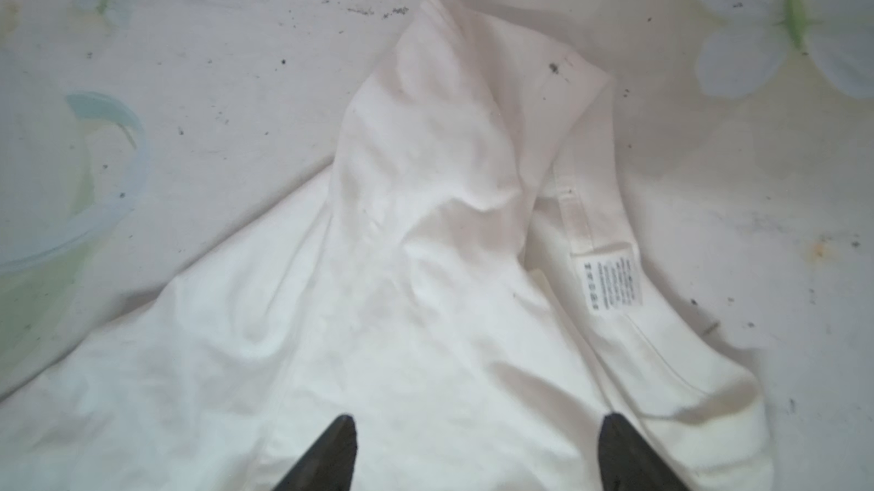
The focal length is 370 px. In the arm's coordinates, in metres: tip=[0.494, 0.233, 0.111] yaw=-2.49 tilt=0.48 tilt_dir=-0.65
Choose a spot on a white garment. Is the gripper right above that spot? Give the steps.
White garment: pixel (373, 306)
Spot straight below the gripper: (501, 326)
Offset right in the image ~ -0.068 m
Offset up in the image ~ 0.009 m
Image right, in the arm's axes = (cos(yaw), sin(yaw)) = (cos(-2.49), sin(-2.49)) = (-0.795, -0.606)
Image up, in the arm's axes = (-sin(yaw), cos(yaw)) = (0.606, -0.795)
Move = offset right * image right + offset up * image up = -0.068 * (-0.795, -0.606) + 0.009 * (0.606, -0.795) = (0.060, 0.034) m
Goal = tip + move = (0.494, 0.233) + (0.060, 0.034) = (0.554, 0.267) m
Distance to move = sqrt(0.060**2 + 0.034**2) = 0.069 m
Lined up (within 0.02 m)? 0.069 >= 0.02, so no
